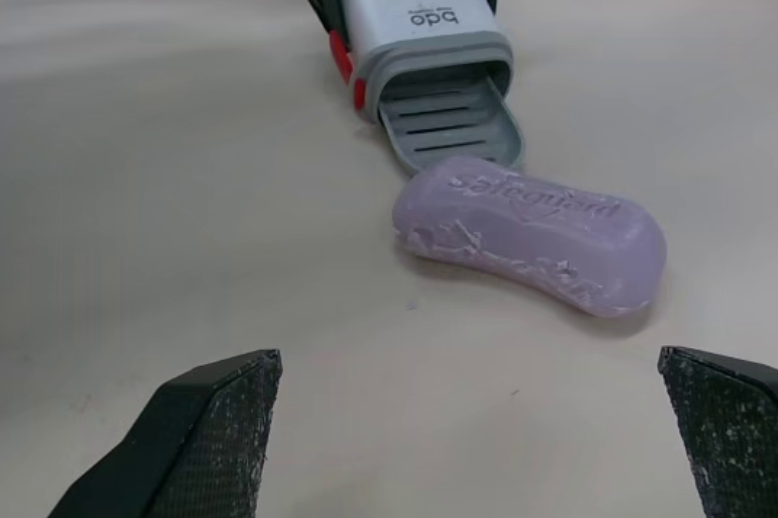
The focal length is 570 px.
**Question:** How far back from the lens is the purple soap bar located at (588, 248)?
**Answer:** about 16.2 centimetres

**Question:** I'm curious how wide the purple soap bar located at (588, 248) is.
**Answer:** about 3.2 centimetres

